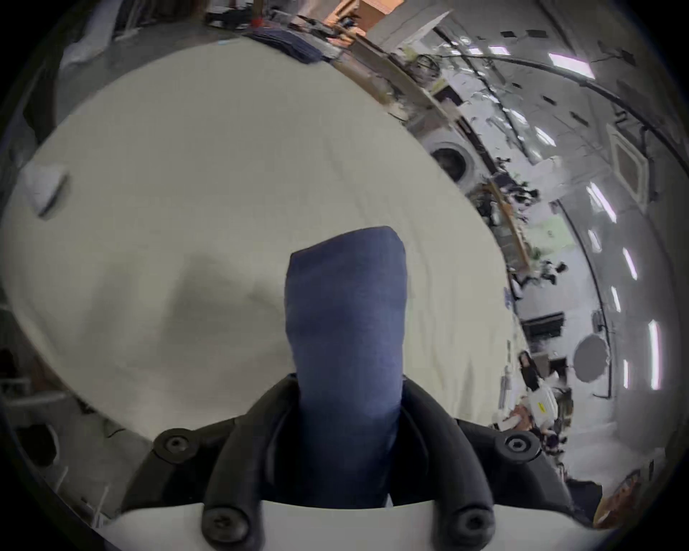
Prompt: How far are the surface at (408, 158) and the surface at (214, 300) from each other?
Response: 28.5 inches.

Prompt: Depth of the surface at (408, 158) from the viewer?
Response: 24.7 inches.

Prompt: How far does the camera sit from the surface at (197, 353)?
Response: 6.2 inches.

Prompt: Give me the depth of the surface at (273, 219).
Response: 9.8 inches.

Prompt: Judging from the image, how far is the surface at (446, 305) from the surface at (443, 293)?
Response: 1.2 inches.

Prompt: Between the surface at (489, 227) and the surface at (273, 219), what's the distance?
Response: 202.4 inches.

Prompt: What's the camera-distance offset of the surface at (489, 227) beyond the surface at (214, 300)?
Response: 146.6 inches.

Prompt: Quick one: depth of the surface at (443, 293)?
Response: 19.3 inches.

